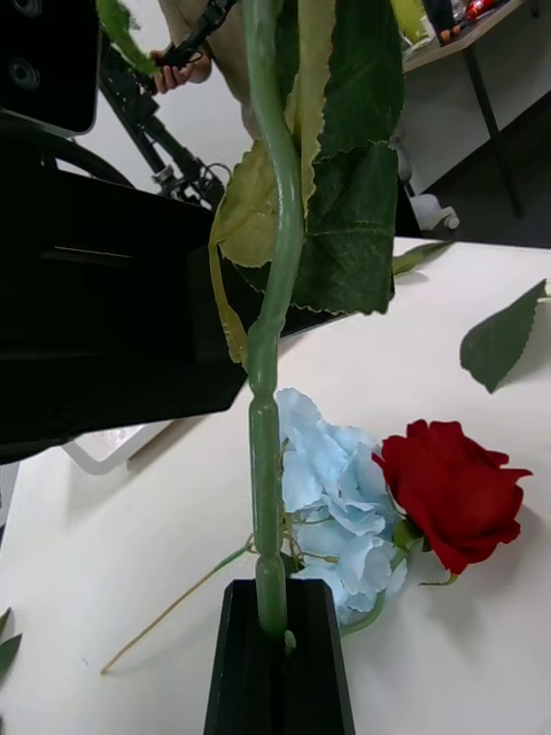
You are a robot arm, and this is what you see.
point (448, 172) distance from lens: 100.0 inches.
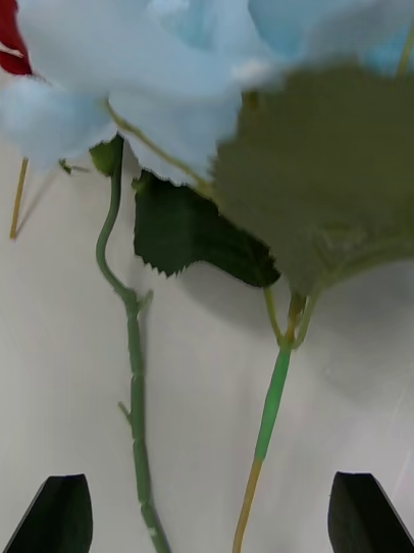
the paler blue-flower stem at (273, 409) distance from lens: 6.4 inches.
